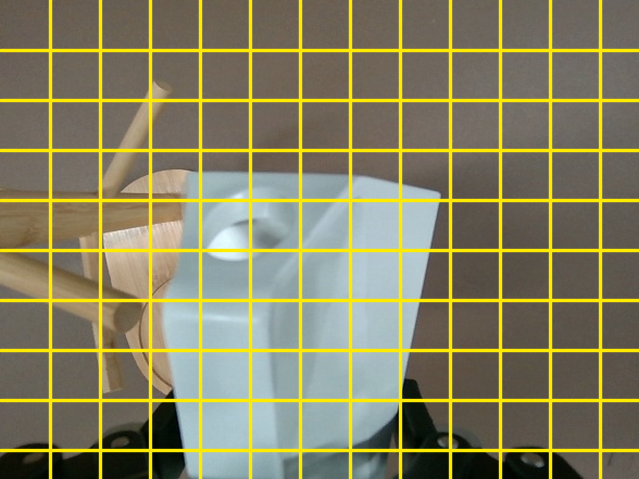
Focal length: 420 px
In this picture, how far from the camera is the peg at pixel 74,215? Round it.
20 centimeters
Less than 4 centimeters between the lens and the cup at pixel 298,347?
no
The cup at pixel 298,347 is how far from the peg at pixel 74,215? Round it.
16 centimeters
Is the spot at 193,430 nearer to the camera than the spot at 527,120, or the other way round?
the spot at 193,430
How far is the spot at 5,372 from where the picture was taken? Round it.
39 centimeters
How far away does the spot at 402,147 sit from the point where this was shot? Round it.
38 centimeters
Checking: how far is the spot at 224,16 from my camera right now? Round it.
37 centimeters
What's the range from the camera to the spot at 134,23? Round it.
36 centimeters
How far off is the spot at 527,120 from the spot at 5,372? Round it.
54 centimeters
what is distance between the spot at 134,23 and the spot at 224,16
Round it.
8 centimeters
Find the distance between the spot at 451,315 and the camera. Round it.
39 centimeters
